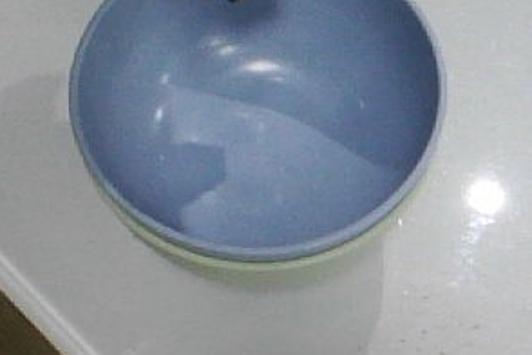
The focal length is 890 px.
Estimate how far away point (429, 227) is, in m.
0.378
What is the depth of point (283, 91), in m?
0.379
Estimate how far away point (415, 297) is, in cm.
36.3
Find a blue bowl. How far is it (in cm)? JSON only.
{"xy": [256, 129], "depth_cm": 37.5}
